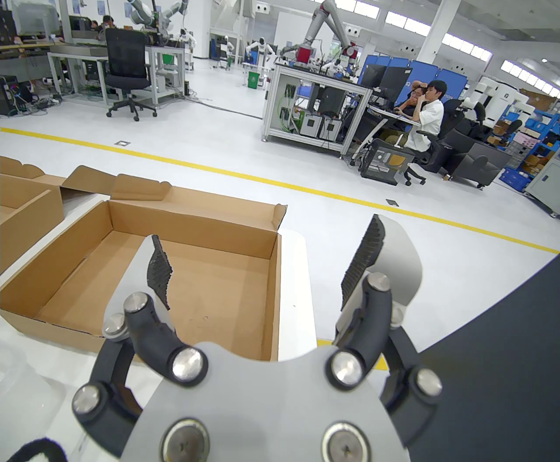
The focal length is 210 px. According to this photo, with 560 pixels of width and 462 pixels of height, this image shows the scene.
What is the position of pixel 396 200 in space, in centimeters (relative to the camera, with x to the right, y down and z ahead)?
(150.7, -28.9, 241.5)

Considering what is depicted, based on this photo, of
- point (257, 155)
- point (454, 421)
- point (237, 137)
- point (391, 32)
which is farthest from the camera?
point (391, 32)

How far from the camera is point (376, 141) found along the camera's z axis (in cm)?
259.2

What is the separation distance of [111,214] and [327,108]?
11.239 feet

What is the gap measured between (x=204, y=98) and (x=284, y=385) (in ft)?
15.821

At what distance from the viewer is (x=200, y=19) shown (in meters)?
5.107

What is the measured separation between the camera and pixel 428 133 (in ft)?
8.255

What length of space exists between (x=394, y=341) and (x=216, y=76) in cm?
680.9

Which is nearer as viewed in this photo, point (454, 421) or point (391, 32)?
point (454, 421)

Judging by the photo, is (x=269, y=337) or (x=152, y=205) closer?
(x=269, y=337)

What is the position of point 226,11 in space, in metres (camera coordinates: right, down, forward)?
(-1.105, -5.678, 5.222)

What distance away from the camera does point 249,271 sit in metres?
0.383

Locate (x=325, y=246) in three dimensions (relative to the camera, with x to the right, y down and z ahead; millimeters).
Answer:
(416, 170, 1573)

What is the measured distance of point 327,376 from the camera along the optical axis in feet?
0.183

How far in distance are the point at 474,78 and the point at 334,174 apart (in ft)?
22.158

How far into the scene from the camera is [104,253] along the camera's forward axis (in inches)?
14.25

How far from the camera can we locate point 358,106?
264.8cm

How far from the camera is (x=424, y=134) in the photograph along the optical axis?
255.0 cm

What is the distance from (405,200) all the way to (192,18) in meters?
6.712

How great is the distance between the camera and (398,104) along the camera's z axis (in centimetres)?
283.3

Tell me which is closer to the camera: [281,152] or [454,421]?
[454,421]

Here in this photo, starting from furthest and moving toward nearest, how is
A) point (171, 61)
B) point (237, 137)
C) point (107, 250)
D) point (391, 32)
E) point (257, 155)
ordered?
point (391, 32) → point (171, 61) → point (237, 137) → point (257, 155) → point (107, 250)

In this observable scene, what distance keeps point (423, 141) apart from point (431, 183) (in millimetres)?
752
